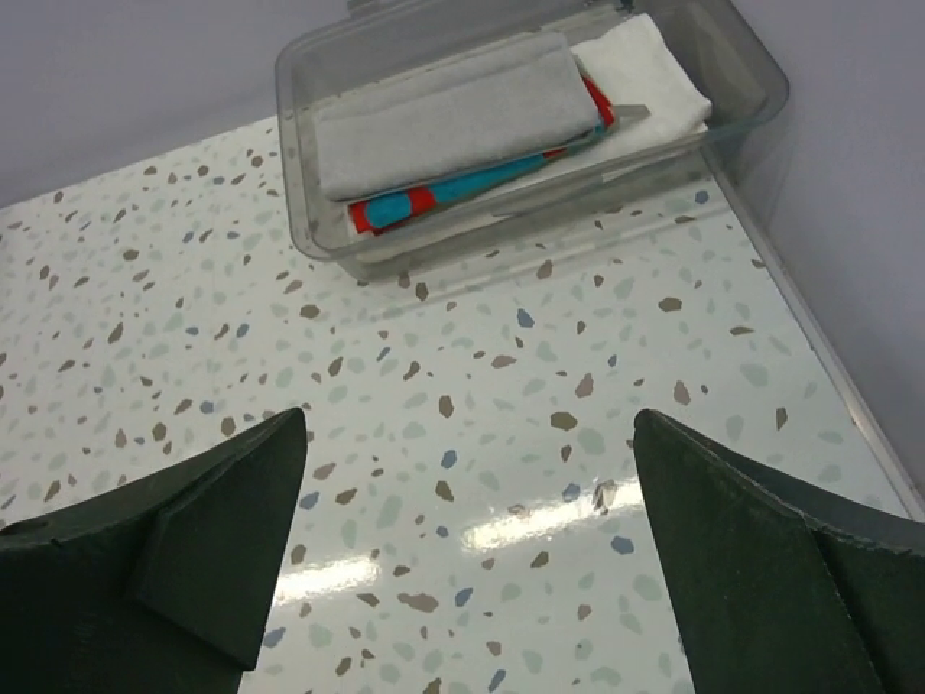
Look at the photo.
Prompt: Which way to the grey towel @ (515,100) from the tool tip, left or right?
Response: Right

Prompt: What forward distance along the gripper's pointing direction separates the fingertips from the grey towel?
Response: Approx. 431 millimetres

